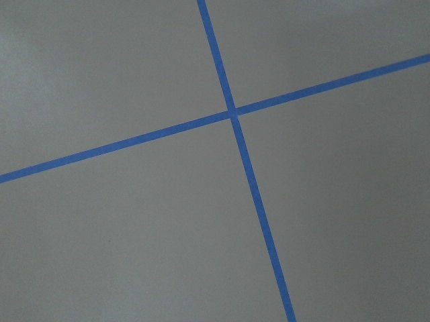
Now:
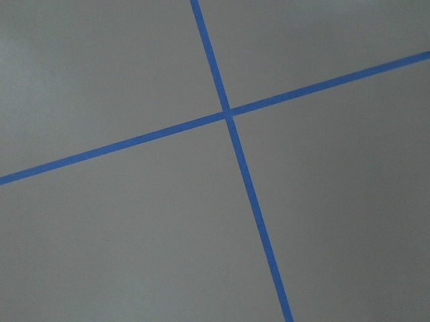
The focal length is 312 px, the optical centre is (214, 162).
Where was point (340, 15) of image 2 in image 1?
[349, 13]
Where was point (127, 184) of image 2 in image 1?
[129, 184]
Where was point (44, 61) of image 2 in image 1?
[45, 57]
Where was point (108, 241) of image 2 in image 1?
[109, 241]
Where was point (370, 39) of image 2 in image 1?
[379, 38]
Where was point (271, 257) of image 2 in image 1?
[275, 259]
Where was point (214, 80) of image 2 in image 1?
[219, 78]
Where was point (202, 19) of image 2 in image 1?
[208, 16]
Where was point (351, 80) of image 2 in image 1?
[359, 80]
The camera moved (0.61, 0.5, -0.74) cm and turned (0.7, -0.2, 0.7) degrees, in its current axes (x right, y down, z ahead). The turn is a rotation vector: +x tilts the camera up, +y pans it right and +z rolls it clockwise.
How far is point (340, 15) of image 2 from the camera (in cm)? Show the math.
Match in image 1: (349, 13)
Lens distortion: small
With the camera's turn undone = (349, 13) rotated by (-0.7, 0.2, -0.7) degrees = (348, 16)
Disparity in x = 348 - 340 = 8 px, too small to triangulate
Depth ~ 38.4 cm
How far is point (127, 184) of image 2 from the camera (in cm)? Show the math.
Match in image 1: (129, 184)
Lens distortion: small
With the camera's turn undone = (129, 184) rotated by (-0.7, 0.2, -0.7) degrees = (130, 189)
Disparity in y = 189 - 184 = 5 px, too small to triangulate
Depth ~ 38.4 cm
